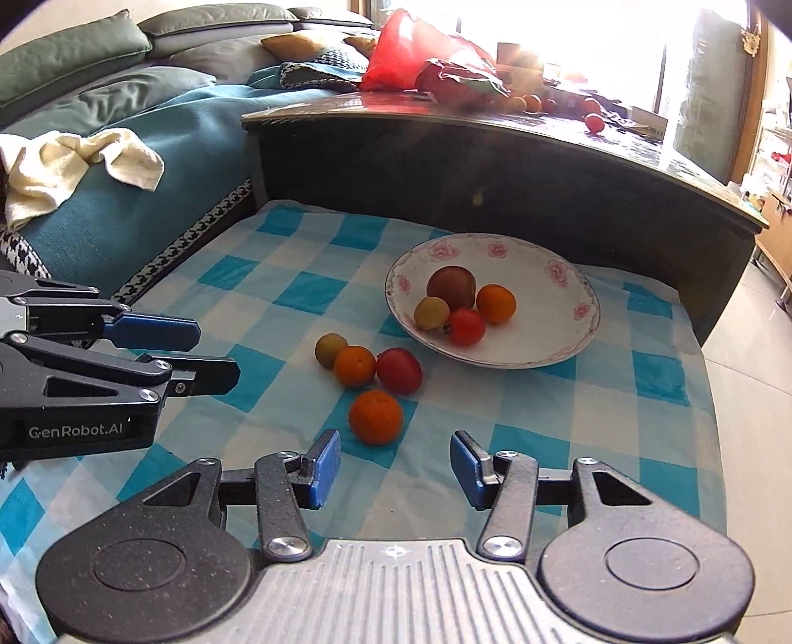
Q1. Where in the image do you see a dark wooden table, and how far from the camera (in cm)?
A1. (494, 149), 31.4 cm

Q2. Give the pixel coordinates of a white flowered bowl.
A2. (549, 317)

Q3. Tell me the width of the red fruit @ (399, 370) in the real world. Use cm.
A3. 2.9 cm

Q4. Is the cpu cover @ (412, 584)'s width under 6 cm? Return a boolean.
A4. I'd need a view that shows the cpu cover, and this one doesn't.

